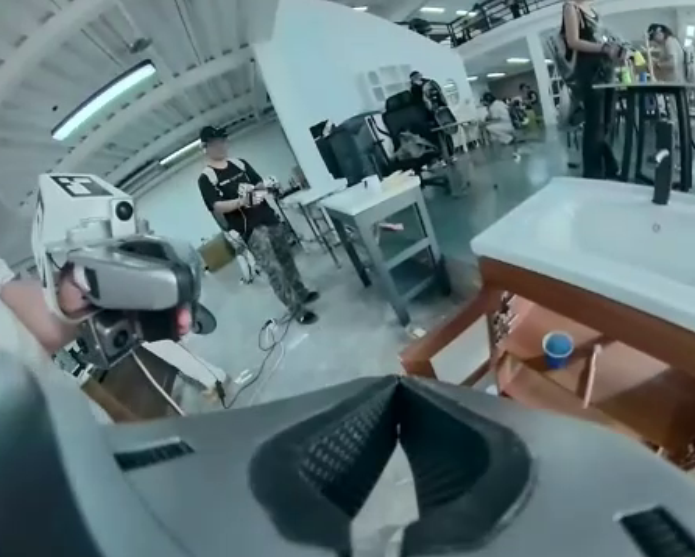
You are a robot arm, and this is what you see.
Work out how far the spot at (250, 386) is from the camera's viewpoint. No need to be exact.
1.59 m

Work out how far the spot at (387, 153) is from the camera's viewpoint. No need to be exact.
2.38 m

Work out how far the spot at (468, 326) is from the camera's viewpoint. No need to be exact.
0.44 m

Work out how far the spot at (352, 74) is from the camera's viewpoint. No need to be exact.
2.89 m

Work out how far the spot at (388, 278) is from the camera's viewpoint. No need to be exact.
1.24 m

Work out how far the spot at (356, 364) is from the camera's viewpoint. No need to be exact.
1.35 m

